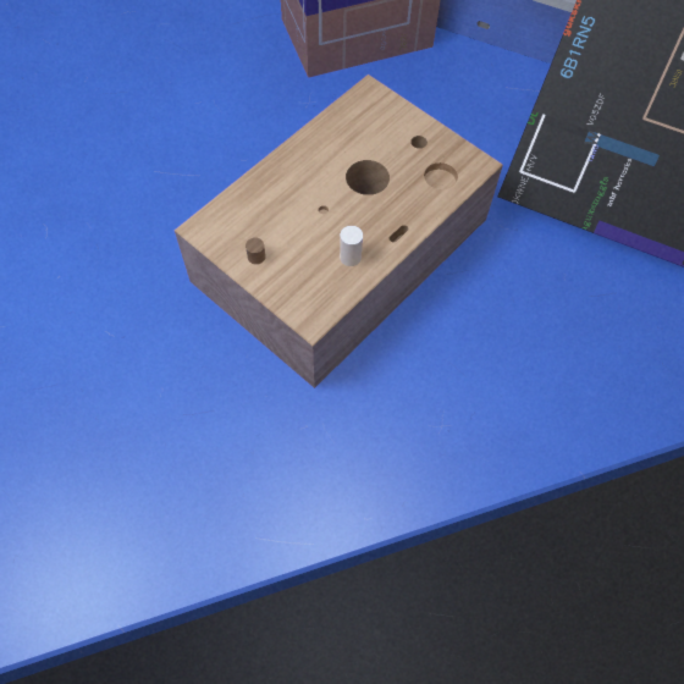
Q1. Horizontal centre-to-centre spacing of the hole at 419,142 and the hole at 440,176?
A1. 0.024 meters

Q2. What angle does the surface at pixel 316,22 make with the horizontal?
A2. 90°

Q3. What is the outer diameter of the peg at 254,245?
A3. 0.009 meters

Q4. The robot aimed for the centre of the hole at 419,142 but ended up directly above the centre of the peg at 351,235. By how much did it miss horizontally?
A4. 0.080 meters

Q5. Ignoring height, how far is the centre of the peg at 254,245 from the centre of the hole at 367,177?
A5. 0.072 meters

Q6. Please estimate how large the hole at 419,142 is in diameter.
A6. 0.009 meters

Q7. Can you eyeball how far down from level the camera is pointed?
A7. 63°

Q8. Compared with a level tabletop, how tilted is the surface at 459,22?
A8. 90°

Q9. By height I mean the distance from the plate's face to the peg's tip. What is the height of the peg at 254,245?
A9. 0.010 meters

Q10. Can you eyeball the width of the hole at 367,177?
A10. 0.022 meters

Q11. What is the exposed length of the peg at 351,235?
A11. 0.018 meters

